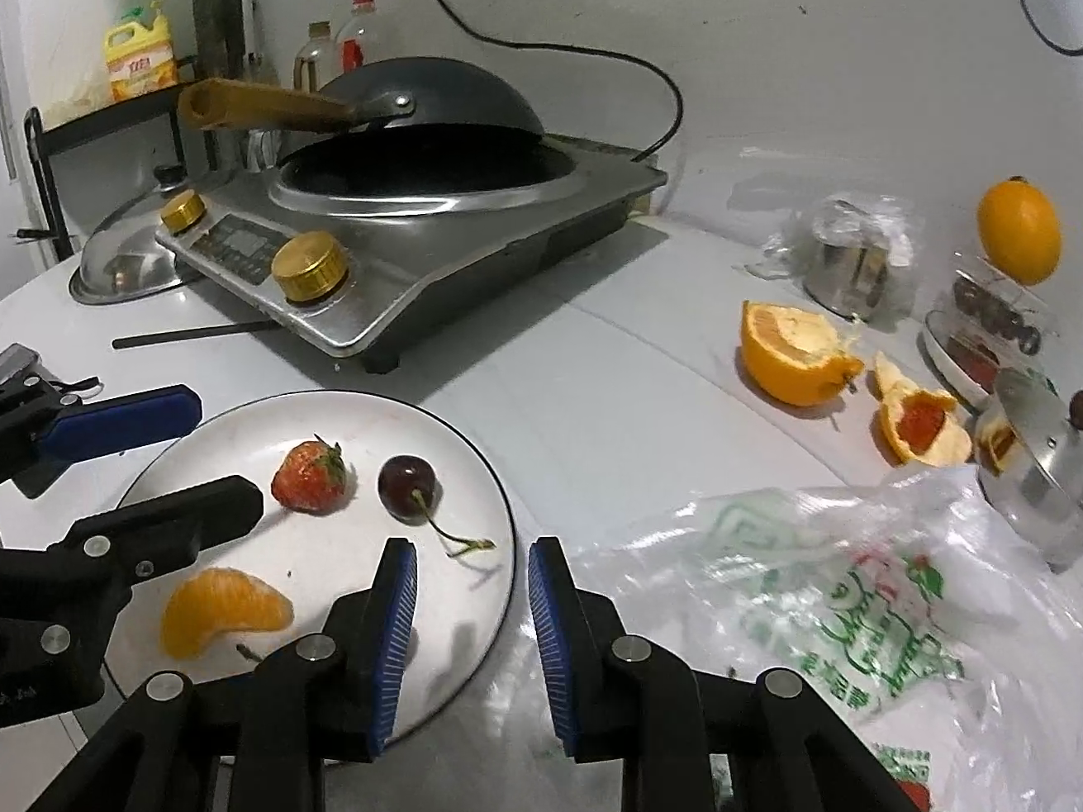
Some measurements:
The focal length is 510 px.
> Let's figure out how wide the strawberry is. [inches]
1.2
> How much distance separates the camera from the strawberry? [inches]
8.4
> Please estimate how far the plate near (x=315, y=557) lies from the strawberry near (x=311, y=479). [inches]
1.4
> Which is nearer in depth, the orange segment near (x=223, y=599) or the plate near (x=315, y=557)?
orange segment
